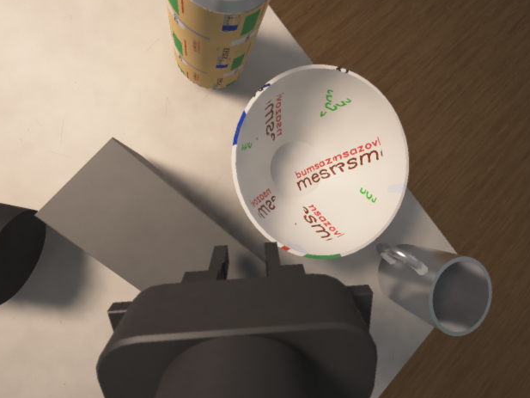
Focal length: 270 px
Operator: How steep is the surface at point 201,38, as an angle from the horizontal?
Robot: 90°
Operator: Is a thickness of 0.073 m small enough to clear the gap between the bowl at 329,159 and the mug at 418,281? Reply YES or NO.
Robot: NO
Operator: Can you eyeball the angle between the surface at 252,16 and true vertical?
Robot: 0°
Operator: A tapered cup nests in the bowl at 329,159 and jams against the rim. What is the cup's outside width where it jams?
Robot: 0.149 m
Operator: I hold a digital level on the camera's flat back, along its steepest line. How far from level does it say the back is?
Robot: 14°
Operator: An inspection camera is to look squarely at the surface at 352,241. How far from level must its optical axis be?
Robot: 17°
